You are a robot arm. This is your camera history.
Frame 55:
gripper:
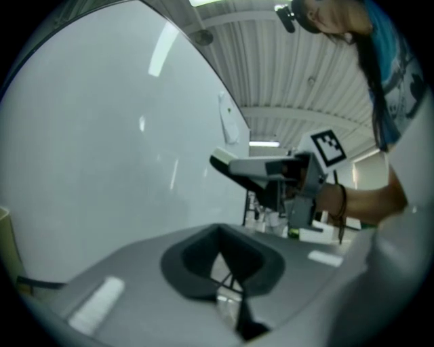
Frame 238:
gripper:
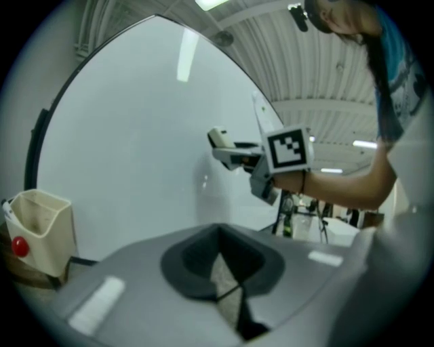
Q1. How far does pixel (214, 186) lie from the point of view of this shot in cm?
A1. approx. 32.3 centimeters

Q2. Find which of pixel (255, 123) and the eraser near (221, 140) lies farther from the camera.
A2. pixel (255, 123)

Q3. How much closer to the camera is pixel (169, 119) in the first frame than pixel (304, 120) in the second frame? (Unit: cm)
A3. 171.5 centimeters

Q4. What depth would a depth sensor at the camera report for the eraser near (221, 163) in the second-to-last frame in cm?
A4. approx. 17.6 centimeters

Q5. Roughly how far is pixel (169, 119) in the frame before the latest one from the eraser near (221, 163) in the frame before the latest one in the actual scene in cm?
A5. approx. 21.9 centimeters

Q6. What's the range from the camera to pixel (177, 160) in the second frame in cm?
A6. approx. 24.9 centimeters

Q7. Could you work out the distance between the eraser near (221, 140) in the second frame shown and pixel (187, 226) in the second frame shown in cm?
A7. approx. 25.0 centimeters

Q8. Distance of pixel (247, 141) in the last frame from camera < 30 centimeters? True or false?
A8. false

